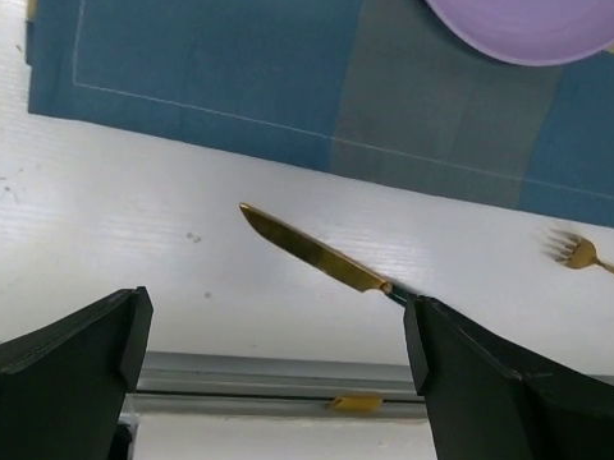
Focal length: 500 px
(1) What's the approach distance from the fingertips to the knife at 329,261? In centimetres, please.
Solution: Something like 11.9 centimetres.
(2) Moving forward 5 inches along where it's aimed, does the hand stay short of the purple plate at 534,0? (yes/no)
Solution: yes
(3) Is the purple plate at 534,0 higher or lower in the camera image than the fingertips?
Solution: The purple plate at 534,0 is higher in the camera image.
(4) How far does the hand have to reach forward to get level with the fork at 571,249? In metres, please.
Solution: 0.152 metres or so.
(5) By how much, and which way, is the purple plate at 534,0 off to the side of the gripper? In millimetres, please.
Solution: Maybe 140 millimetres right.
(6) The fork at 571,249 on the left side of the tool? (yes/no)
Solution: no
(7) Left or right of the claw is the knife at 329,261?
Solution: Going by the photo, right.
